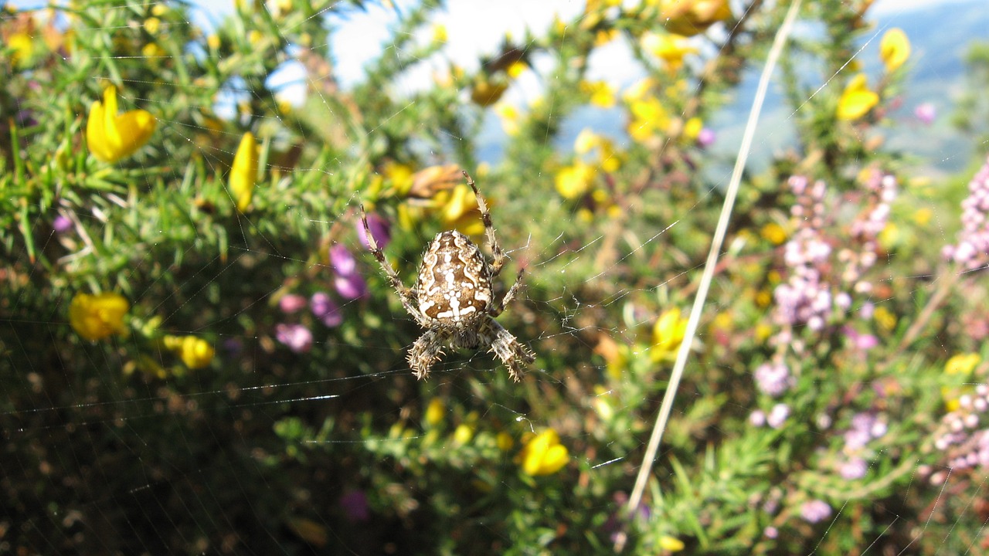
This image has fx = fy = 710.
<question>What's the biggest dimension of the yellow flower @ x=244, y=172?</question>
<answer>About 0.6 in.</answer>
<question>Estimate the distance between the camera and the yellow flower @ x=244, y=172.</question>
<answer>About 4.9 in.</answer>
